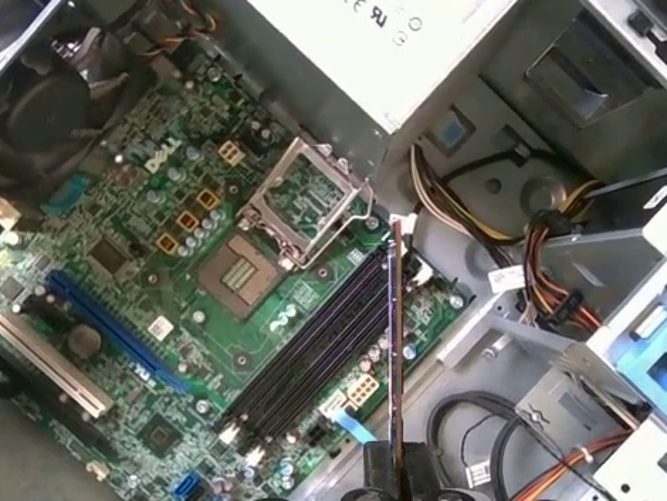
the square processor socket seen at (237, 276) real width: 1.6in
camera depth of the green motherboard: 13.6in
